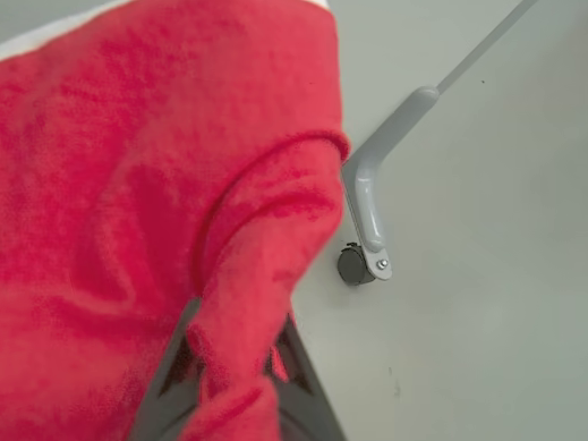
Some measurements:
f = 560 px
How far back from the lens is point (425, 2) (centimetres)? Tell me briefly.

From the lens, point (425, 2) is about 68.2 cm away.

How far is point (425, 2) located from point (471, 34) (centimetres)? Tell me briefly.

Going straight from point (425, 2) to point (471, 34) covers 9.5 cm.

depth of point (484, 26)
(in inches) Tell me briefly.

The camera sees point (484, 26) at a depth of 29.0 in.

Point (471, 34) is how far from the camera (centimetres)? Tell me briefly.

From the viewpoint of this photo, point (471, 34) is 74.5 cm away.

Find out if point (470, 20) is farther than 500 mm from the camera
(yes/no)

yes

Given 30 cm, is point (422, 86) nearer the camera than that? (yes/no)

no

